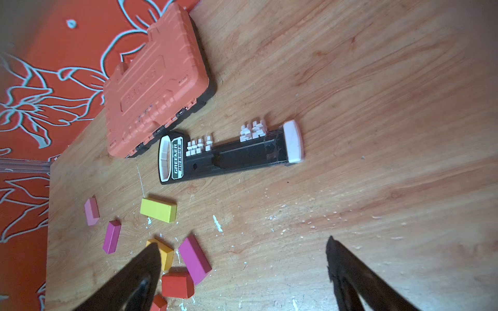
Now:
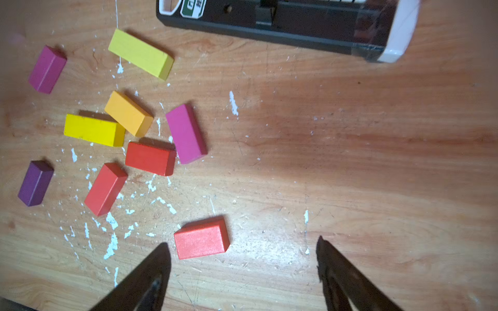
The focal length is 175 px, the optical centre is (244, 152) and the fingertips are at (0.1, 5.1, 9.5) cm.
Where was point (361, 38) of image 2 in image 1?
[271, 159]
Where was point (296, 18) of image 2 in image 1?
[232, 158]
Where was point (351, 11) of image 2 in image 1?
[260, 144]
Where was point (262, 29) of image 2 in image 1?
[217, 172]
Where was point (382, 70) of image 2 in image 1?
[298, 168]
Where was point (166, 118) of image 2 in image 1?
[180, 249]
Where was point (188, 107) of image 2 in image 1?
[190, 236]
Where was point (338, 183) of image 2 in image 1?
[306, 267]
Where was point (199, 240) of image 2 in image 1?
out of view
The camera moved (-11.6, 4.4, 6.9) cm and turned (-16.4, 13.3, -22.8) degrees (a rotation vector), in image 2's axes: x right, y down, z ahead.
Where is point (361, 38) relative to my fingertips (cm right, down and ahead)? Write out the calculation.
Match in image 1: (271, 159)
Lens distortion: small
Without the rotation = (271, 159) rotated by (16.4, -13.3, 22.8) degrees = (236, 111)
Shift in x = 236 − 361 = -125 px
Pixels from centre = 236 − 244 = -8 px
Depth = (focal length × move right − pixels from centre × move ahead) ÷ shift = (175 × (-11.6) − (-8) × 6.9) ÷ (-125) = (-2030 − (-55.2)) ÷ (-125) = -1974.8 ÷ (-125) = 15.8 cm
Right of the camera ≈ 10.7 cm
Down from the camera ≈ -9.6 cm
From the fingertips = (right, down, depth) − fingertips = (10.7, -9.6, 15.8) − (0.1, 5.1, 9.5) = (10.6, -14.7, 6.3) cm
Between the fingers? no
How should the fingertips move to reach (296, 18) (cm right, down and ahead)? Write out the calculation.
Match in image 1: (232, 158)
Lens distortion: small
Without the rotation = (232, 158) rotated by (16.4, -13.3, 22.8) degrees = (198, 93)
Shift in x = 198 − 296 = -98 px
Pixels from centre = 198 − 244 = -46 px
Depth = (focal length × move right − pixels from centre × move ahead) ÷ shift = (175 × (-11.6) − (-46) × 6.9) ÷ (-98) = (-2030 − (-317.4)) ÷ (-98) = -1712.6 ÷ (-98) = 17.5 cm
Right of the camera ≈ 5.2 cm
Down from the camera ≈ -12.6 cm
From the fingertips = (right, down, depth) − fingertips = (5.2, -12.6, 17.5) − (0.1, 5.1, 9.5) = (5.1, -17.7, 8.0) cm
Between the fingers? no
